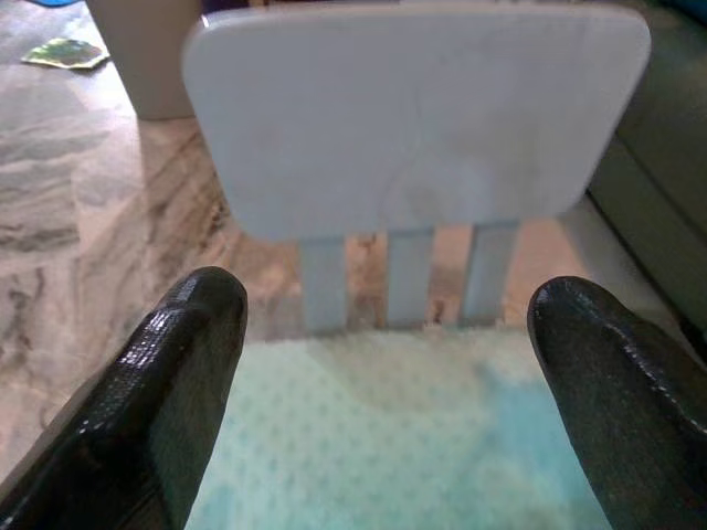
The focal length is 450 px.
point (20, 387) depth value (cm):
82.0
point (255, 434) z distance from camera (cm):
39.4
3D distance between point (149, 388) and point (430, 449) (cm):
36.6
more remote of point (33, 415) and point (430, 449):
point (33, 415)
